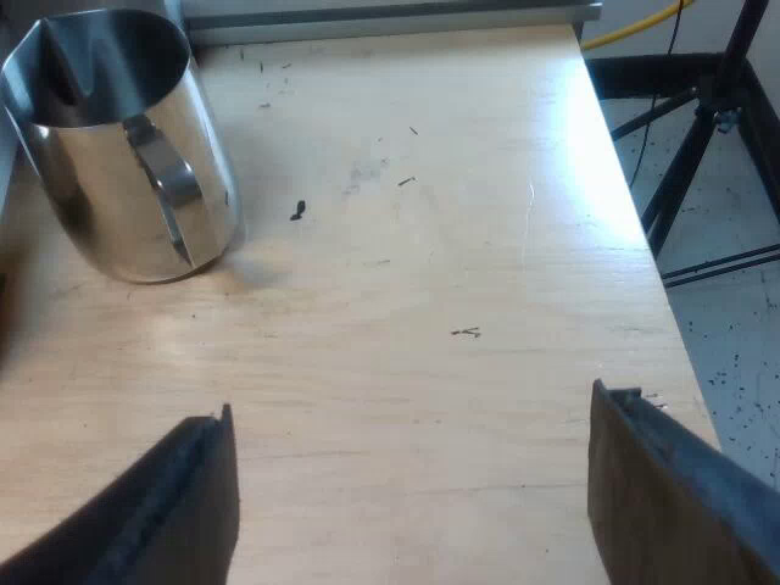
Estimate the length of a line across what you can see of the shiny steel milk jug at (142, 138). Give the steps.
Physical size ≈ 7.0 cm
Edge pixels: (37, 174), (210, 115)
Apparent size = √((210 - 37)² + (174 - 115)²) = 183 px
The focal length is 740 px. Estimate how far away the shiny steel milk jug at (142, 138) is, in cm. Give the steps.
Distance = focal length · physical size / apparent size = 740 · 7.0 / 183 = 28.3 cm
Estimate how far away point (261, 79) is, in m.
0.426
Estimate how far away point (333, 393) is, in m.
0.305
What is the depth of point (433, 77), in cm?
42.5
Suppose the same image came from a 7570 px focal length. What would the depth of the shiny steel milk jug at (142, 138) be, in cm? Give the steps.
Distance = focal length · physical size / apparent size = 7570 · 7.0 / 183 = 289.6 cm
